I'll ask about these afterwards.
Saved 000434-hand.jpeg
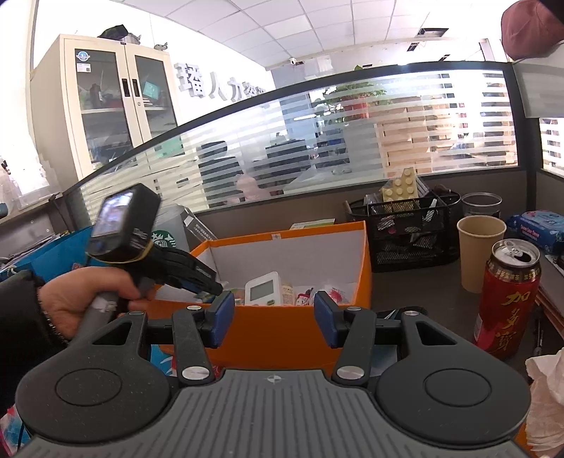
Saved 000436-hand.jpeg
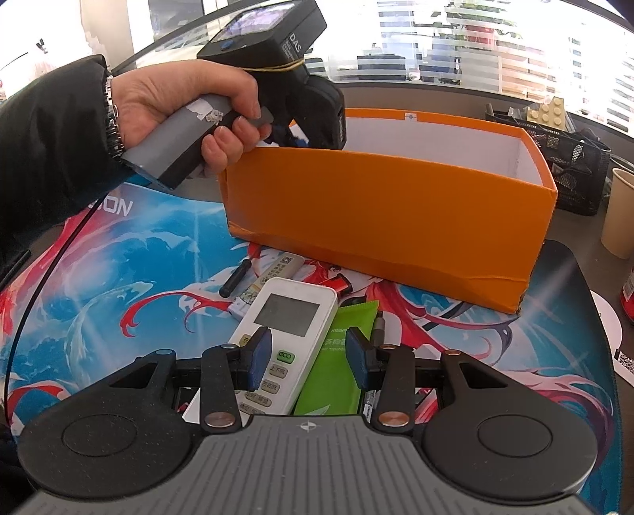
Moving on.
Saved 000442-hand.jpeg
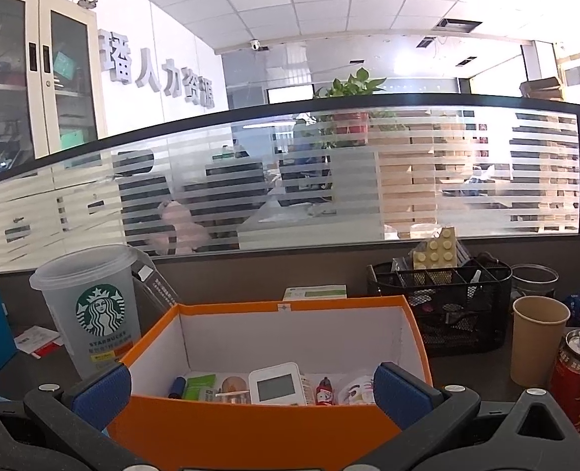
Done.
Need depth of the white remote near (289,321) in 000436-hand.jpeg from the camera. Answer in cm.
18.2 centimeters
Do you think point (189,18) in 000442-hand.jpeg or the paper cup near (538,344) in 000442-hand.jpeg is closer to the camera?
The paper cup near (538,344) in 000442-hand.jpeg
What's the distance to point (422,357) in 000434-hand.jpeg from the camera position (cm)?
5.7 centimeters
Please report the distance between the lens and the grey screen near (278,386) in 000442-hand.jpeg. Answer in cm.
35.5 centimeters
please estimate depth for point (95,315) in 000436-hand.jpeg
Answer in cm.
24.5 centimeters
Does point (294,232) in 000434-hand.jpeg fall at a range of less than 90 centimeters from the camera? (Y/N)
Y
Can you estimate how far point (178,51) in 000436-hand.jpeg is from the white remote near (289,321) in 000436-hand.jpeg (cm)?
75.7 centimeters
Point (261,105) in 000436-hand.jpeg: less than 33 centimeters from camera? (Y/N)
Y
